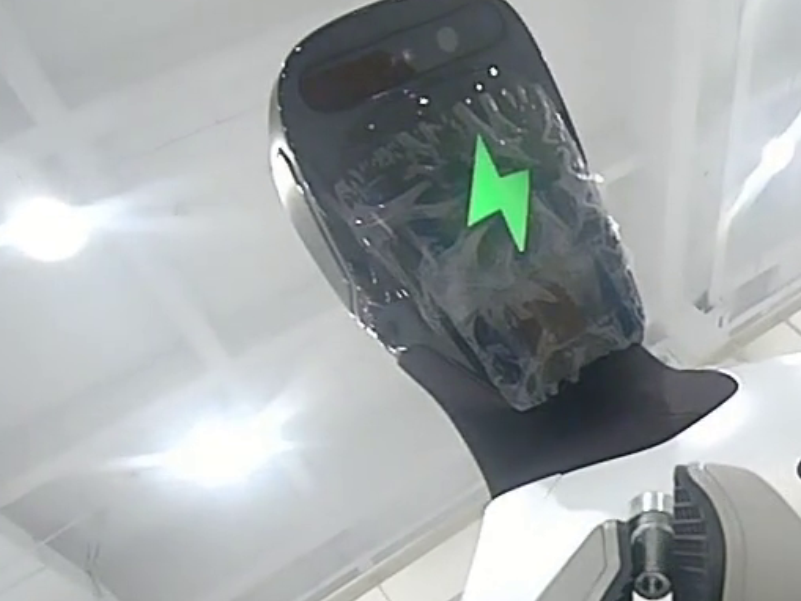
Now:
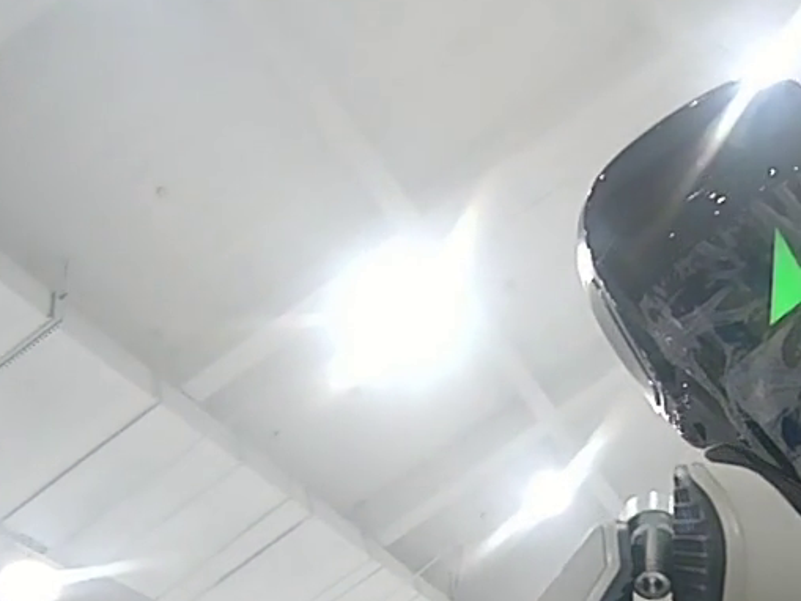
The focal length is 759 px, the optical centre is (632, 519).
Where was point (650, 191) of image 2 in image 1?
[350, 74]
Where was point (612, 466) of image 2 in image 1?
[298, 427]
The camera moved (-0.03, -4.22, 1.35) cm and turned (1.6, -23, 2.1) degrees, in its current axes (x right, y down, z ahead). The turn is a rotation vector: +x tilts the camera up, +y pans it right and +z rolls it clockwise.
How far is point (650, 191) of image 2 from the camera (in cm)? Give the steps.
Match in image 1: (350, 74)
Lens distortion: too large to triangulate
Depth by eye ≈ 36.8 cm
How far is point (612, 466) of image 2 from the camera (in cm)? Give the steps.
Match in image 1: (298, 427)
Lens distortion: too large to triangulate
Depth by eye ≈ 488.9 cm
